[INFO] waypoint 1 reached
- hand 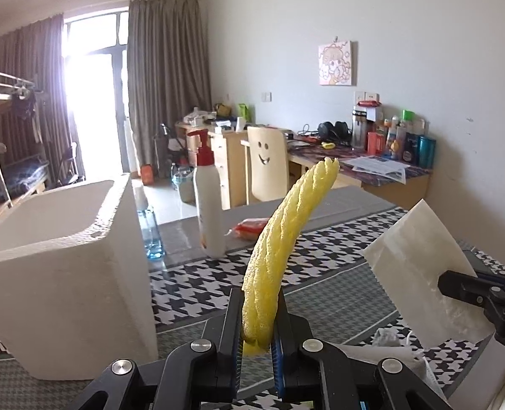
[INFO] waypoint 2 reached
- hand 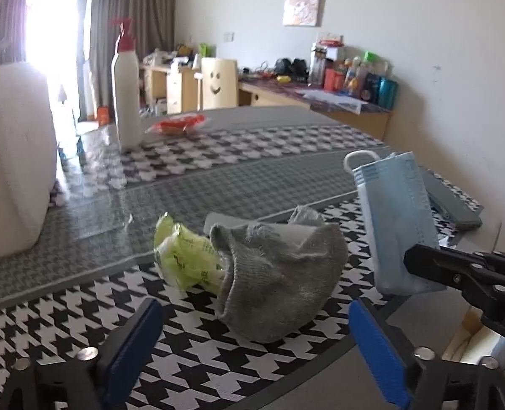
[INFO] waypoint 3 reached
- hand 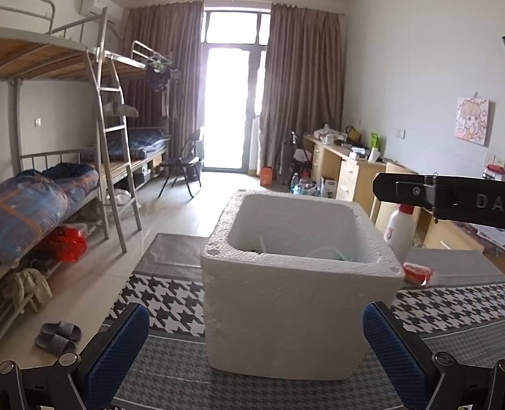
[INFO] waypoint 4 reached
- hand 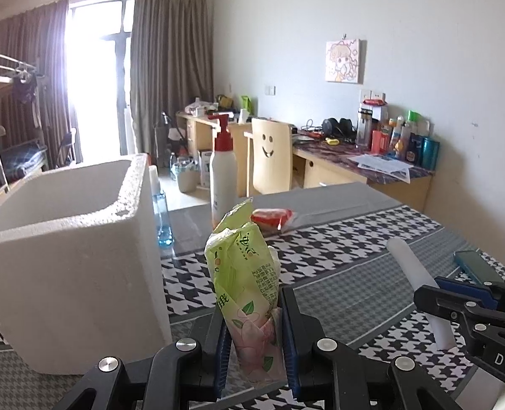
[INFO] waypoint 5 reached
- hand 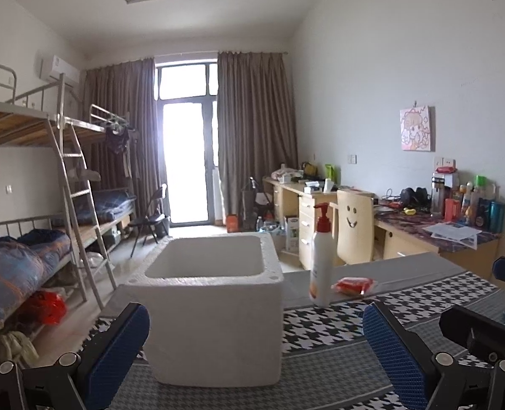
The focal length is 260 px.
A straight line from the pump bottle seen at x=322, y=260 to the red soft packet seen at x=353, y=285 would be 12 cm long.
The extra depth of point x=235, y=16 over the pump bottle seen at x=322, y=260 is 252 cm.
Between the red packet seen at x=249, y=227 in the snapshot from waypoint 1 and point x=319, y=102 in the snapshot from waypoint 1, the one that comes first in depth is the red packet seen at x=249, y=227 in the snapshot from waypoint 1.
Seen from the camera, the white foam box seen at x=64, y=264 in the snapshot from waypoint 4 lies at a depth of 13 cm.
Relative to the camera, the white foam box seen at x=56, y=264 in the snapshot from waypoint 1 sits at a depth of 14 cm.
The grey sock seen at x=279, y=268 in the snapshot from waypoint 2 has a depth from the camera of 14 cm.
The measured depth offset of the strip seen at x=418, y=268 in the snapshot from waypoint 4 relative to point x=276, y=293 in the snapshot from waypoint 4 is 7 cm.
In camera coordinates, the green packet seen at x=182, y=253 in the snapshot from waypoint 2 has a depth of 14 cm.
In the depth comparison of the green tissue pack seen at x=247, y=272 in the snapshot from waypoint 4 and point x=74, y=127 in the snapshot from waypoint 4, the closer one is the green tissue pack seen at x=247, y=272 in the snapshot from waypoint 4.
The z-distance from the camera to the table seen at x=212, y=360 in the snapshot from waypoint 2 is 12 cm.
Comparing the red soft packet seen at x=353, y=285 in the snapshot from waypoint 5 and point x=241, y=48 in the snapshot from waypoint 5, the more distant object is point x=241, y=48 in the snapshot from waypoint 5.
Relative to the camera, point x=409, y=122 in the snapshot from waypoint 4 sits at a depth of 108 cm.
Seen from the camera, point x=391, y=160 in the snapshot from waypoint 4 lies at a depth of 104 cm.
